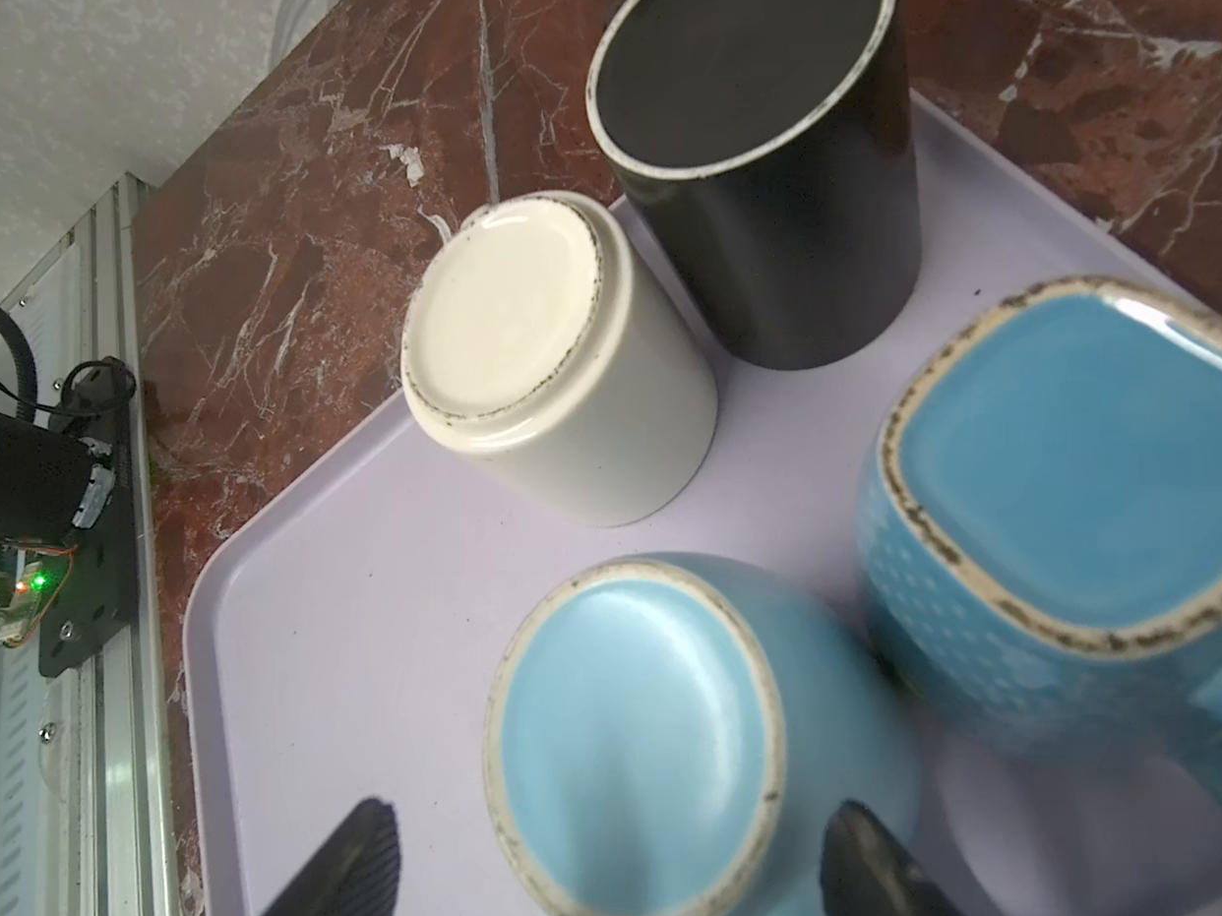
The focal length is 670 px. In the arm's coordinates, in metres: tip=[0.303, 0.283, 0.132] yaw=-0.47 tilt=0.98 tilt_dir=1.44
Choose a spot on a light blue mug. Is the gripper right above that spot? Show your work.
Light blue mug: pixel (632, 744)
Going straight down, the gripper lands at: (636, 824)
Error right in the picture ≈ 0.000 m
Error up in the picture ≈ 0.011 m
Picture right, in the arm's axes = (cos(yaw), sin(yaw)) = (cos(-0.47), sin(-0.47)) = (0.892, -0.453)
Picture up, in the arm's axes = (-sin(yaw), cos(yaw)) = (0.453, 0.892)
Move = error right · picture right + error up · picture up = 0.000 · (0.892, -0.453) + 0.011 · (0.453, 0.892) = (0.005, 0.010) m
Goal = tip + move = (0.303, 0.283) + (0.005, 0.010) = (0.308, 0.293) m
Length of the move = √(0.005² + 0.010²) = 0.011 m
Lined up (within 0.02 m)? 0.011 < 0.02, so yes
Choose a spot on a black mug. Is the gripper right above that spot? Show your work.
Black mug: pixel (744, 39)
Going straight down, the gripper lands at: (636, 824)
Error right in the picture ≈ 0.032 m
Error up in the picture ≈ 0.164 m
Picture right, in the arm's axes = (cos(yaw), sin(yaw)) = (cos(-0.47), sin(-0.47)) = (0.892, -0.453)
Picture up, in the arm's axes = (-sin(yaw), cos(yaw)) = (0.453, 0.892)
Move = error right · picture right + error up · picture up = 0.032 · (0.892, -0.453) + 0.164 · (0.453, 0.892) = (0.103, 0.132) m
Goal = tip + move = (0.303, 0.283) + (0.103, 0.132) = (0.406, 0.415) m
Length of the move = √(0.103² + 0.132²) = 0.167 m
Lined up (within 0.02 m)? 0.167 ≥ 0.02, so no
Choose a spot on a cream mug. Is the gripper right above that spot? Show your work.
Cream mug: pixel (508, 335)
Going straight down, the gripper lands at: (636, 824)
Error right in the picture ≈ -0.045 m
Error up in the picture ≈ 0.114 m
Picture right, in the arm's axes = (cos(yaw), sin(yaw)) = (cos(-0.47), sin(-0.47)) = (0.892, -0.453)
Picture up, in the arm's axes = (-sin(yaw), cos(yaw)) = (0.453, 0.892)
Move = error right · picture right + error up · picture up = -0.045 · (0.892, -0.453) + 0.114 · (0.453, 0.892) = (0.012, 0.122) m
Goal = tip + move = (0.303, 0.283) + (0.012, 0.122) = (0.315, 0.405) m
Length of the move = √(0.012² + 0.122²) = 0.123 m
Lined up (within 0.02 m)? 0.123 ≥ 0.02, so no
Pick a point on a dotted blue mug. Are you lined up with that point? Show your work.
Dotted blue mug: pixel (1103, 469)
Going straight down, the gripper lands at: (636, 824)
Error right in the picture ≈ 0.074 m
Error up in the picture ≈ 0.043 m
Picture right, in the arm's axes = (cos(yaw), sin(yaw)) = (cos(-0.47), sin(-0.47)) = (0.892, -0.453)
Picture up, in the arm's axes = (-sin(yaw), cos(yaw)) = (0.453, 0.892)
Move = error right · picture right + error up · picture up = 0.074 · (0.892, -0.453) + 0.043 · (0.453, 0.892) = (0.085, 0.005) m
Goal = tip + move = (0.303, 0.283) + (0.085, 0.005) = (0.388, 0.288) m
Length of the move = √(0.085² + 0.005²) = 0.085 m
Lined up (within 0.02 m)? 0.085 ≥ 0.02, so no
